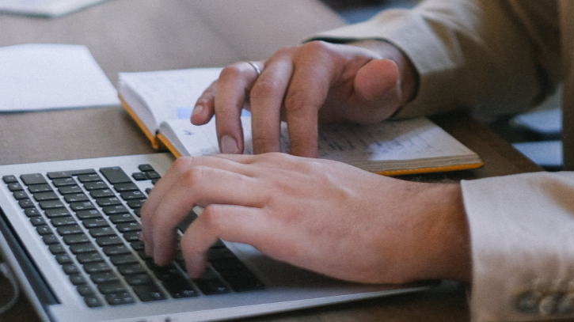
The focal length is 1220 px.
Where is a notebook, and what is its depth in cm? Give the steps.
Location: (336, 142)
Edge pixels: (122, 100), (481, 161)
Span in the image = sqrt((481 - 122)**2 + (161 - 100)**2) = 364 px
True span ~ 23.0 cm
Depth = focal length * true span / span in the image = 1220 * 23.0 / 364 = 77.1 cm
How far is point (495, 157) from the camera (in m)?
0.774
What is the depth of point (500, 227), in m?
0.608
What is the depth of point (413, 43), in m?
0.856
